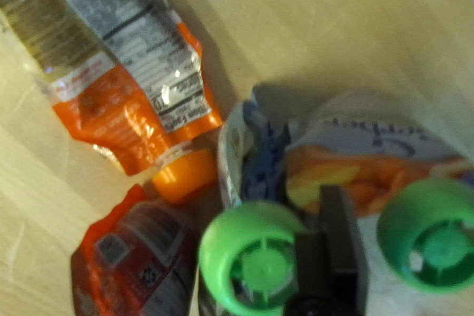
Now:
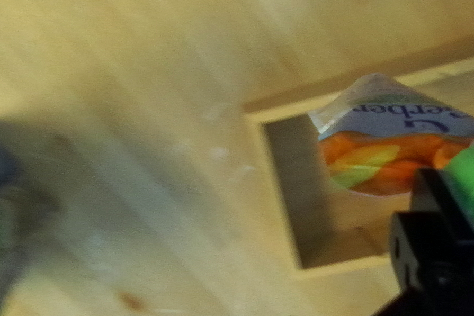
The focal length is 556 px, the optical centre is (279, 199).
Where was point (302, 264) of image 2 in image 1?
out of view
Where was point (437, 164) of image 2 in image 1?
moved
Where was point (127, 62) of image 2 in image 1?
out of view
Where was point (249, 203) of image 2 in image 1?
out of view
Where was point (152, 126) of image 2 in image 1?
out of view
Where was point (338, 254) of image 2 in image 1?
out of view
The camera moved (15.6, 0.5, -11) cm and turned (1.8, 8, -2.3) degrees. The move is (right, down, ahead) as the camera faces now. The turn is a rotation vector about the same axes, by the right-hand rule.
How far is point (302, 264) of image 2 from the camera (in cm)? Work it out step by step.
In image 1: out of view, so can't triangulate
Estimated depth ≈ 40.8 cm
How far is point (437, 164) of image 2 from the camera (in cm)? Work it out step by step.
In image 1: it moved, so can't triangulate
Estimated depth ≈ 18.0 cm
